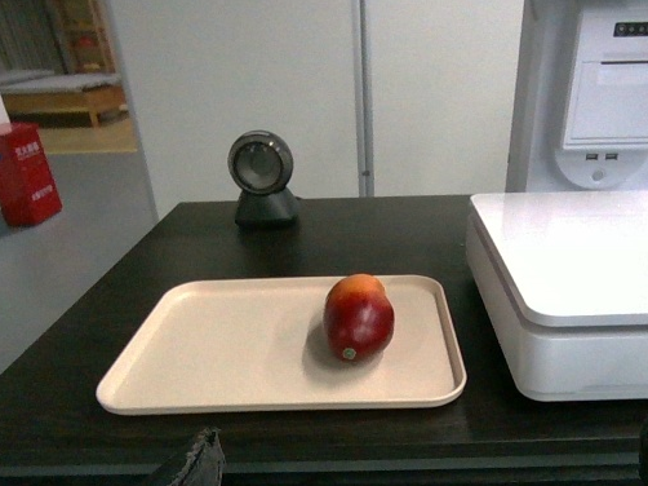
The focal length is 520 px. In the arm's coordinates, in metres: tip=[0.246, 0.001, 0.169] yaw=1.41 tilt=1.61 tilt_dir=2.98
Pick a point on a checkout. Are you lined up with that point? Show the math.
Checkout: pixel (61, 397)
Going straight down, the gripper lands: below the image
Gap right in the image ≈ -0.280 m
Gap up in the image ≈ 0.277 m
Image right, in the arm's axes = (cos(yaw), sin(yaw)) = (cos(1.41), sin(1.41)) = (0.160, 0.987)
Image up, in the arm's axes = (-sin(yaw), cos(yaw)) = (-0.987, 0.160)
Move = gap right × image right + gap up × image up = -0.280 × (0.160, 0.987) + 0.277 × (-0.987, 0.160) = (-0.318, -0.232) m
Goal = tip + move = (0.246, 0.001) + (-0.318, -0.232) = (-0.072, -0.231) m
Length of the move = √((-0.318)² + (-0.232)²) = 0.394 m
Lined up (within 0.02 m)? 0.394 ≥ 0.02, so no
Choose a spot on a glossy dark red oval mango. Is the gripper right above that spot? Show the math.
Glossy dark red oval mango: pixel (359, 317)
Going straight down, the gripper lands: below the image
Gap right in the image ≈ -0.026 m
Gap up in the image ≈ 0.312 m
Image right, in the arm's axes = (cos(yaw), sin(yaw)) = (cos(1.41), sin(1.41)) = (0.160, 0.987)
Image up, in the arm's axes = (-sin(yaw), cos(yaw)) = (-0.987, 0.160)
Move = gap right × image right + gap up × image up = -0.026 × (0.160, 0.987) + 0.312 × (-0.987, 0.160) = (-0.312, 0.024) m
Goal = tip + move = (0.246, 0.001) + (-0.312, 0.024) = (-0.066, 0.025) m
Length of the move = √((-0.312)² + 0.024²) = 0.313 m
Lined up (within 0.02 m)? 0.313 ≥ 0.02, so no
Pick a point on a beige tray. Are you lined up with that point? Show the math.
Beige tray: pixel (216, 353)
Going straight down, the gripper lands: below the image
Gap right in the image ≈ -0.161 m
Gap up in the image ≈ 0.333 m
Image right, in the arm's axes = (cos(yaw), sin(yaw)) = (cos(1.41), sin(1.41)) = (0.160, 0.987)
Image up, in the arm's axes = (-sin(yaw), cos(yaw)) = (-0.987, 0.160)
Move = gap right × image right + gap up × image up = -0.161 × (0.160, 0.987) + 0.333 × (-0.987, 0.160) = (-0.354, -0.106) m
Goal = tip + move = (0.246, 0.001) + (-0.354, -0.106) = (-0.108, -0.105) m
Length of the move = √((-0.354)² + (-0.106)²) = 0.370 m
Lined up (within 0.02 m)? 0.370 ≥ 0.02, so no
